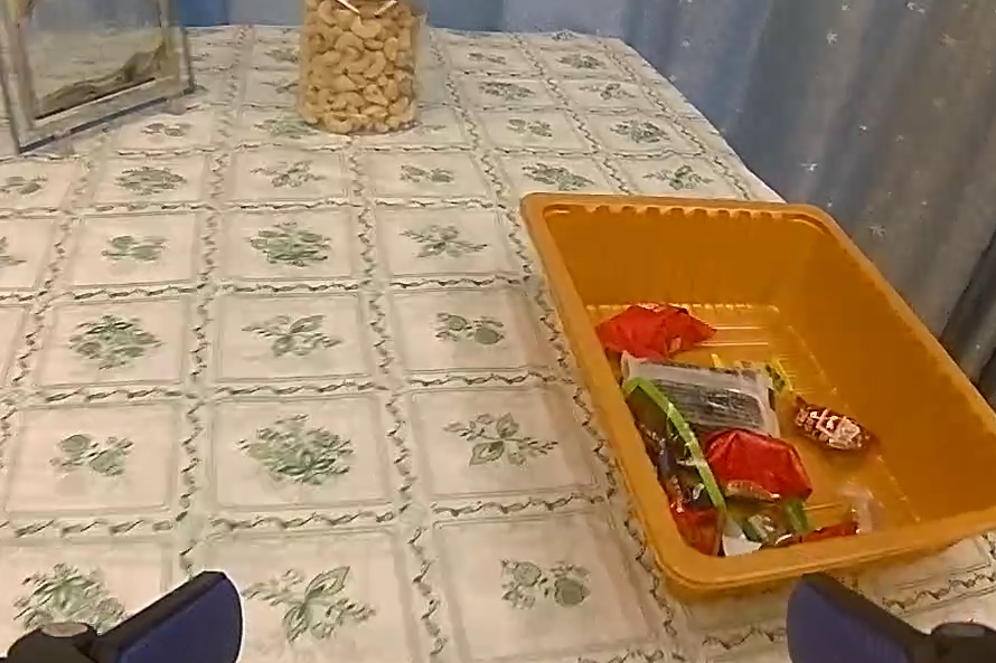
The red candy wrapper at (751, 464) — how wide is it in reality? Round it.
3 centimetres.
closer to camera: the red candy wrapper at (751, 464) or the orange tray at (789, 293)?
The red candy wrapper.
